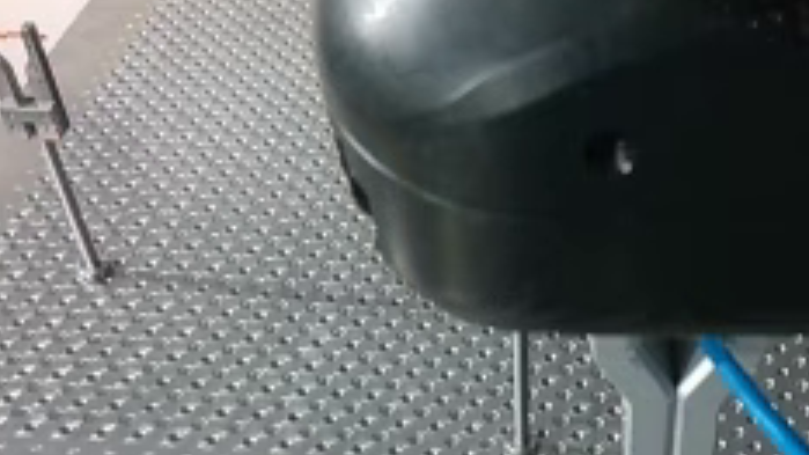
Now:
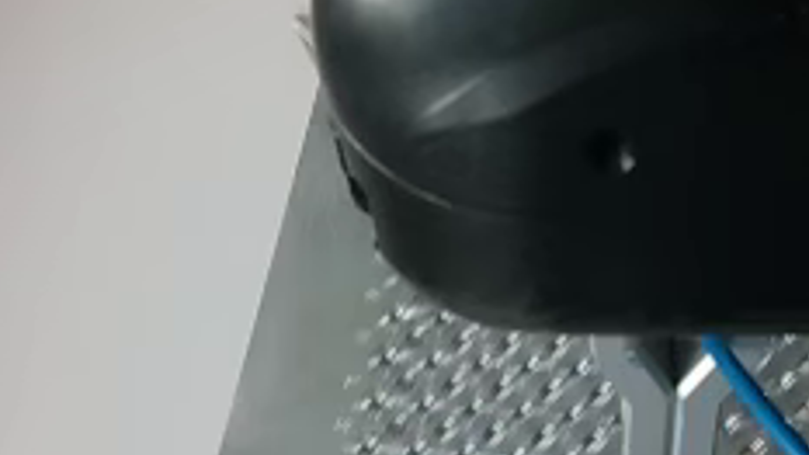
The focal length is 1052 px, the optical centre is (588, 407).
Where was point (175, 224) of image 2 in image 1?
out of view
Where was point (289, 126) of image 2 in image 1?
out of view
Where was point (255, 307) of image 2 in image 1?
out of view
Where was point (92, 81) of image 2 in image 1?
out of view
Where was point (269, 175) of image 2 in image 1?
out of view
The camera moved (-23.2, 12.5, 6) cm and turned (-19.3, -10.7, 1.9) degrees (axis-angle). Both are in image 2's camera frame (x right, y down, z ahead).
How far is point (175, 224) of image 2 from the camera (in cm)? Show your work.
In image 1: out of view, so can't triangulate
Estimated depth ≈ 49.5 cm
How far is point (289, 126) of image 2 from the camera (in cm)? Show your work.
In image 1: out of view, so can't triangulate
Estimated depth ≈ 50.7 cm
